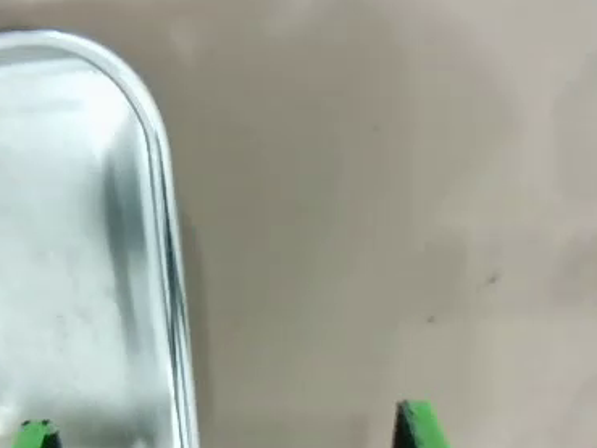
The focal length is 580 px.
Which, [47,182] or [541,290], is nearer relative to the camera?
[47,182]

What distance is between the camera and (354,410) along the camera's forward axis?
8.54 inches

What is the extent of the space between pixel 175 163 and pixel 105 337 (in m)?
0.067

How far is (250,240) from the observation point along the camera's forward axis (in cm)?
18.6

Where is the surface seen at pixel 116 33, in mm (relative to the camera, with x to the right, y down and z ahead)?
(-50, -56, 158)

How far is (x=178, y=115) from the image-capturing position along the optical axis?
6.66 inches

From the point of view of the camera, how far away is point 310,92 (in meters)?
0.171

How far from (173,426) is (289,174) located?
106 millimetres

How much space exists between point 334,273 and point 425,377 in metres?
0.059

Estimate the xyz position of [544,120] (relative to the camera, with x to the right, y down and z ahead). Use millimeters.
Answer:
(81, -35, 181)

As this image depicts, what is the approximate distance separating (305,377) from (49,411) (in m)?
0.100

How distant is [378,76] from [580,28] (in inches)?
2.81

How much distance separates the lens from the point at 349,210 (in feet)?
0.610

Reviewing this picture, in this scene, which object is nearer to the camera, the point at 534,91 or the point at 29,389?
the point at 534,91

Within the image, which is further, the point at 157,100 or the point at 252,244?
the point at 252,244

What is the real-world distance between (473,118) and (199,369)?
0.126 m

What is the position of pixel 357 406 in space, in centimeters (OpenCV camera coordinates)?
(2.3, 6.9, 21.7)

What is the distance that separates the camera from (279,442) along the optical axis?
0.721 feet

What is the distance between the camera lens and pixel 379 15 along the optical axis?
0.165 m

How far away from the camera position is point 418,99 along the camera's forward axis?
0.575ft

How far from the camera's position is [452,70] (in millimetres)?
173
